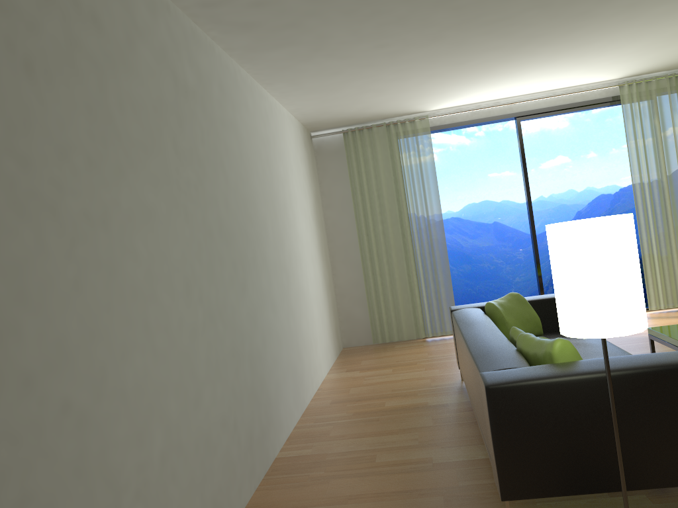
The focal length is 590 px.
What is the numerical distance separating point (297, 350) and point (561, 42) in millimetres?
3285

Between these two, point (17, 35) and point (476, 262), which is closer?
point (17, 35)

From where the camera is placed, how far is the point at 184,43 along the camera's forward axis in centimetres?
311

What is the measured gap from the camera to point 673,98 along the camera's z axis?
647 centimetres

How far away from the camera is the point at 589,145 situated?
12296mm

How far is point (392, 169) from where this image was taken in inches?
272

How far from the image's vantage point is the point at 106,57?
224 centimetres

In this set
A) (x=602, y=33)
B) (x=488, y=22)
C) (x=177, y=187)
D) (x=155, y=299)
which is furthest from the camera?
(x=602, y=33)

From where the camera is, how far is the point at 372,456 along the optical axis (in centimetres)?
348

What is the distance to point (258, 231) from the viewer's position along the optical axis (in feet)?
13.3

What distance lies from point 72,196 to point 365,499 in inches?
79.1

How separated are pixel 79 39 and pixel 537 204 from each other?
1189 cm

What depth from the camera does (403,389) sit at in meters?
4.88

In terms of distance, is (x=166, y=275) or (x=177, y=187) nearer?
(x=166, y=275)

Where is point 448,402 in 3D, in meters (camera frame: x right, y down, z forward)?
(0.81, 1.10, 4.34)

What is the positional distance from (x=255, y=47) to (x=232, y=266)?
1.50 meters

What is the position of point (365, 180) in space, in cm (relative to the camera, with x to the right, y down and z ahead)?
(32, -86, 693)

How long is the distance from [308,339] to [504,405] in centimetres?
300

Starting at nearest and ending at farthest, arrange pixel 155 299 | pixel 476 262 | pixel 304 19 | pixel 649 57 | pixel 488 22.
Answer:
1. pixel 155 299
2. pixel 304 19
3. pixel 488 22
4. pixel 649 57
5. pixel 476 262

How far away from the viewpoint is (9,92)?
64.8 inches

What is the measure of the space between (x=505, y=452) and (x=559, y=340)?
57cm

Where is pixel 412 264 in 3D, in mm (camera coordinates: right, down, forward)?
(857, 128, 6880)

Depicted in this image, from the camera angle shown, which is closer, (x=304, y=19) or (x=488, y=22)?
(x=304, y=19)
